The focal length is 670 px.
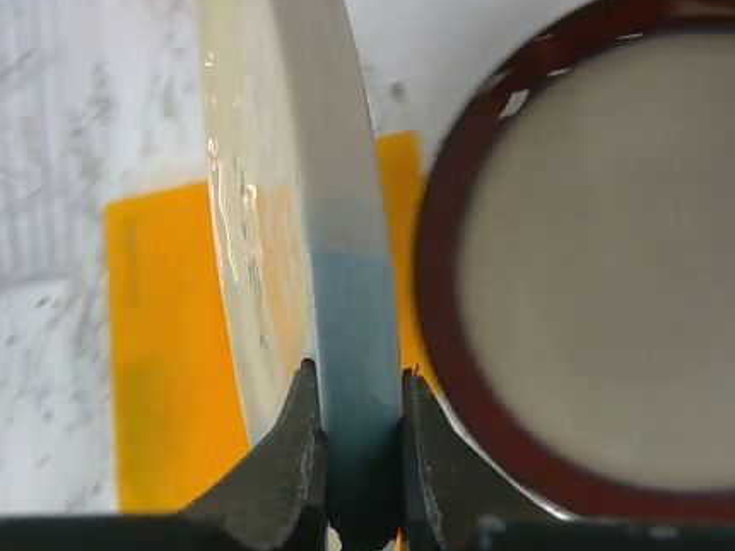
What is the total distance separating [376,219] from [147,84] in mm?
411

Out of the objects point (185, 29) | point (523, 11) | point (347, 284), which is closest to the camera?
point (347, 284)

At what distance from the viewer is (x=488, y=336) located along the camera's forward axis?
28.9 centimetres

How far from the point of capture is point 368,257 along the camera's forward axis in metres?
0.11

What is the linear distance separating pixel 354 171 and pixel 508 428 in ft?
0.63

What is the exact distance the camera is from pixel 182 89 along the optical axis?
447 millimetres

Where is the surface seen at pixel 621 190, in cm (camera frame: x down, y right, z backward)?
(-3.4, 10.4, -27.2)

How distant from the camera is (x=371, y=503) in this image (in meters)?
0.11

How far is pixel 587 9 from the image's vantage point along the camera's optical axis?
0.841 feet

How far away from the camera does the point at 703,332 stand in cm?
25.1

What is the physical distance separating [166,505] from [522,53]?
33.2cm

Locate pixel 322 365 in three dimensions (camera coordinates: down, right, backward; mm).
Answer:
(14, -7, -106)

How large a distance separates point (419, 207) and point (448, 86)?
0.228 feet

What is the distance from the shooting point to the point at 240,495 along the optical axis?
8.2 centimetres

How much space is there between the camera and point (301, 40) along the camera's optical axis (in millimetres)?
112

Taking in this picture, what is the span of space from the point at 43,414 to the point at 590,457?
1.453 feet

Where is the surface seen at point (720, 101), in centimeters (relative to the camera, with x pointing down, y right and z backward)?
(-6.6, 13.4, -25.2)

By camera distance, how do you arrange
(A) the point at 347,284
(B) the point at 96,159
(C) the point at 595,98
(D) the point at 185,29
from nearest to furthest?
(A) the point at 347,284 → (C) the point at 595,98 → (D) the point at 185,29 → (B) the point at 96,159

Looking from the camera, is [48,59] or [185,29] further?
[48,59]

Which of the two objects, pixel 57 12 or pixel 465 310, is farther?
pixel 57 12

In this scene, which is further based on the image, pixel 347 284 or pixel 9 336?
pixel 9 336

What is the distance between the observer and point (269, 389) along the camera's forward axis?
26.4 centimetres

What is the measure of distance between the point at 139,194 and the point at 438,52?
9.62 inches
